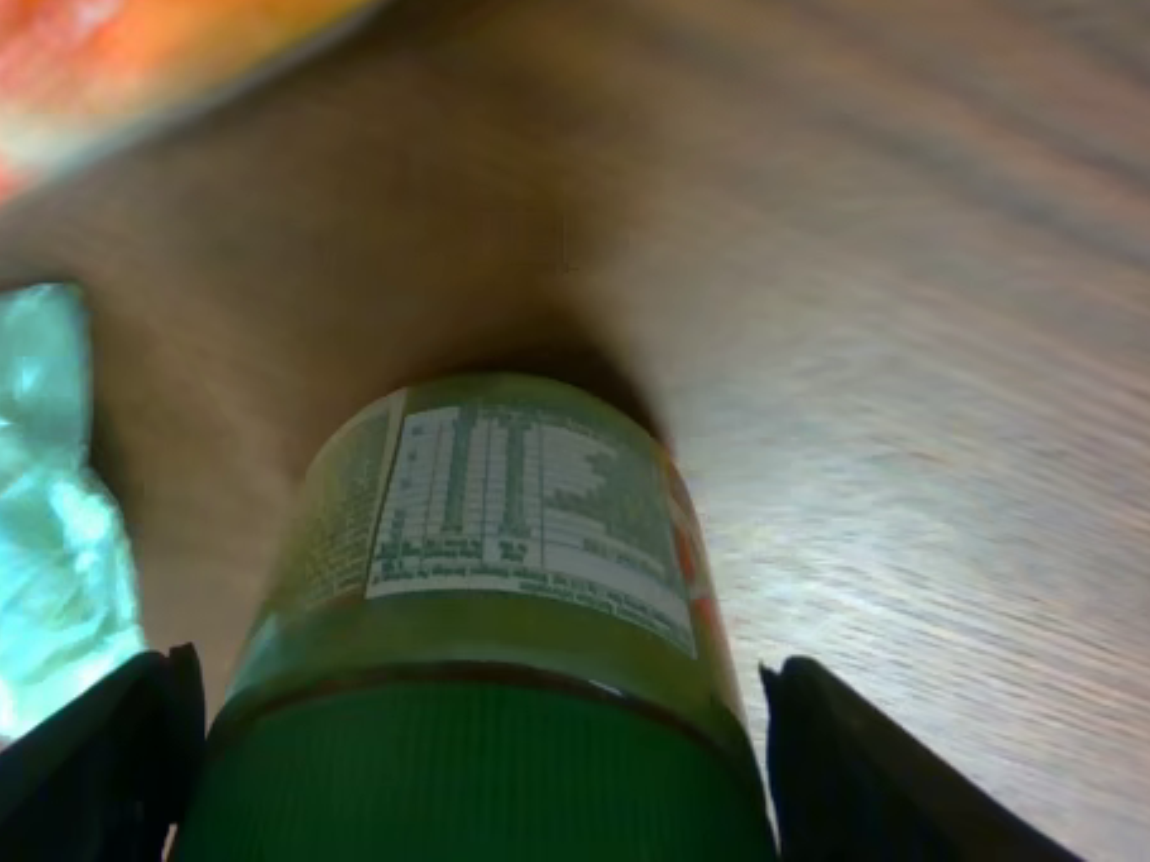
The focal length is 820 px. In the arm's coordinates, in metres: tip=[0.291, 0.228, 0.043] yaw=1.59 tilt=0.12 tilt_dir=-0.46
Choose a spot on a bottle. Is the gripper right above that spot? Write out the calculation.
Bottle: at (494, 582)
Going straight down, the gripper lands at: (478, 455)
Offset right in the image ≈ 0.003 m
Offset up in the image ≈ 0.021 m (as if seen from straight overhead; perspective puts the point's pixel below the landing spot)
Image right, in the arm's axes = (cos(yaw), sin(yaw)) = (cos(1.59), sin(1.59)) = (-0.019, 1.000)
Image up, in the arm's axes = (-sin(yaw), cos(yaw)) = (-1.000, -0.019)
Move = offset right × image right + offset up × image up = 0.003 × (-0.019, 1.000) + 0.021 × (-1.000, -0.019) = (-0.021, 0.003) m
New position = tip + move = (0.291, 0.228) + (-0.021, 0.003) = (0.270, 0.231) m
Length of the move = √((-0.021)² + 0.003²) = 0.021 m
Lined up (within 0.02 m)? 0.021 ≥ 0.02, so no
